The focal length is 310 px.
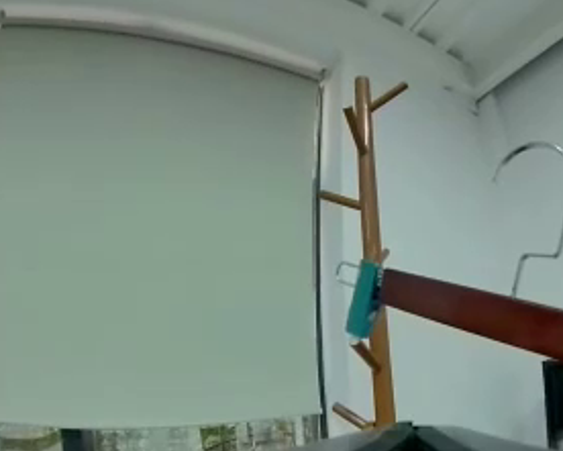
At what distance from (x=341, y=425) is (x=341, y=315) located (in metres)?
0.42

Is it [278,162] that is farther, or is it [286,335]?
[278,162]

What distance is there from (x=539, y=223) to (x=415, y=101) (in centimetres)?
96.4

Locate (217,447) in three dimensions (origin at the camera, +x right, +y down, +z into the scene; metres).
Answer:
(-0.304, 0.820, 1.052)

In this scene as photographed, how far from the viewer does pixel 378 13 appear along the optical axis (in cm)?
160.5

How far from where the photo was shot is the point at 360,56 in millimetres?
1557

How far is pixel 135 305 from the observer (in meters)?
1.08

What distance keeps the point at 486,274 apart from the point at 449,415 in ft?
2.39

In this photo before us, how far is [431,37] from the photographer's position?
164.7 cm

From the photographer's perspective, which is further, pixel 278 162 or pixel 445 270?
pixel 278 162

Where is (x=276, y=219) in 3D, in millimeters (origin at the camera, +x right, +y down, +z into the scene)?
(-22, -26, 1333)

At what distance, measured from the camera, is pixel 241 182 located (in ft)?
4.43

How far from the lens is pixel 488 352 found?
1.11m

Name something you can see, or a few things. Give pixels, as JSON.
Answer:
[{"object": "hanger", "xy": [490, 317]}]

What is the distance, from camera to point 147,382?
0.99 m

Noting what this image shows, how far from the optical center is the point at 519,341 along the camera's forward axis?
12.1 cm

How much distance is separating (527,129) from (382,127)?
0.90 metres
